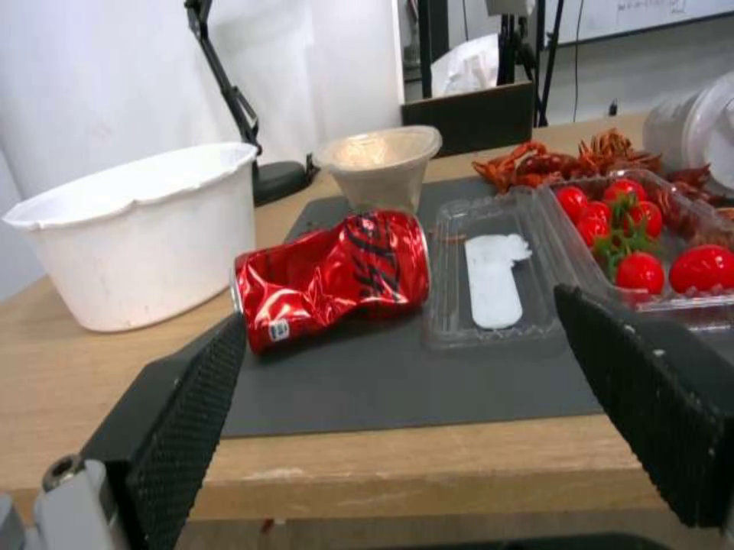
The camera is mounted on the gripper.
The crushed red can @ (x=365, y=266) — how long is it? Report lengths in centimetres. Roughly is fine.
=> 13
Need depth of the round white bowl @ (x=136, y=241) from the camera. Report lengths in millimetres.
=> 307
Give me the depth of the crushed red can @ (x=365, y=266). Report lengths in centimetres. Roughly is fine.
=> 27
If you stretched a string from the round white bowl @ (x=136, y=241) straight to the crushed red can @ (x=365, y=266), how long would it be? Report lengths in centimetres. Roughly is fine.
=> 19
